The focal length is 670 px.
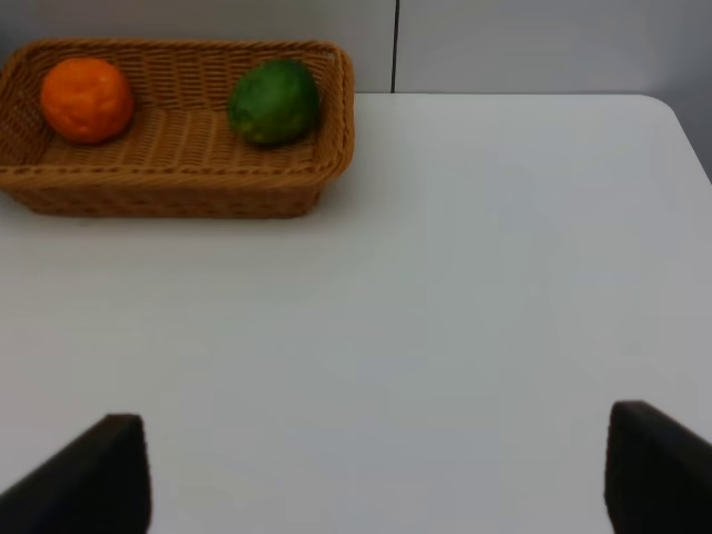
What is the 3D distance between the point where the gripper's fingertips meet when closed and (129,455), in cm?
4.5

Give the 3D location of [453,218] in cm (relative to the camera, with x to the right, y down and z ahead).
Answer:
(8.7, -4.6, 58.1)

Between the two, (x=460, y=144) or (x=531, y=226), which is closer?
(x=531, y=226)

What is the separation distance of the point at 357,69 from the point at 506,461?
444 mm

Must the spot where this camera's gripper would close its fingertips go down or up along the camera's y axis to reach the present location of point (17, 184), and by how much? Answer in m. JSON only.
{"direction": "up", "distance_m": 0.095}

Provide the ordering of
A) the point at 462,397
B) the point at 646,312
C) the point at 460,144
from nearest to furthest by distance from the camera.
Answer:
the point at 462,397
the point at 646,312
the point at 460,144

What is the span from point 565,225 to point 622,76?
237 millimetres

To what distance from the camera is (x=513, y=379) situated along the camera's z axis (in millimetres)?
460

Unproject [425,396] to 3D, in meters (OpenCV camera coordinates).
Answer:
(0.048, 0.084, 0.450)

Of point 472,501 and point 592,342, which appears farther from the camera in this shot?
point 592,342

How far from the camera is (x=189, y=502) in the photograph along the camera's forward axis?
39.7 cm

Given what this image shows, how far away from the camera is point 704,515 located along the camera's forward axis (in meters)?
0.094

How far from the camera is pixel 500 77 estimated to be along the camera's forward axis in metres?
0.712

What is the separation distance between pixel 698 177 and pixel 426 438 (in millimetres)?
387

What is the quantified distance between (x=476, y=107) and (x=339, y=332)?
1.115 feet

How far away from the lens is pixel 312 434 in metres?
0.429

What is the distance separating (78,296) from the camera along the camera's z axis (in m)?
0.512

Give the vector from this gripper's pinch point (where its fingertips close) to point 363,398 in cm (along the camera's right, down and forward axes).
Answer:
(0.2, 5.4, 32.9)

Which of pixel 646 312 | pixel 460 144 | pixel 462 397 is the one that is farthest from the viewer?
pixel 460 144

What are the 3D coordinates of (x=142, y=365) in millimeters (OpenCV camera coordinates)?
(-146, 65, 467)

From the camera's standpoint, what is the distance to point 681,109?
0.742 metres

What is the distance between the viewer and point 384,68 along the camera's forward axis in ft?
2.300

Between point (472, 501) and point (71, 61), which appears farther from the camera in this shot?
point (71, 61)

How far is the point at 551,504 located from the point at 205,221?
350 millimetres

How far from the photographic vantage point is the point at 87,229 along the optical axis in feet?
1.856

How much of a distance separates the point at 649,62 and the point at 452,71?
0.202 meters

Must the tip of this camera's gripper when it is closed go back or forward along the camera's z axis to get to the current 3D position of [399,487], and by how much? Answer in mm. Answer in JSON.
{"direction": "forward", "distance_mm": 284}
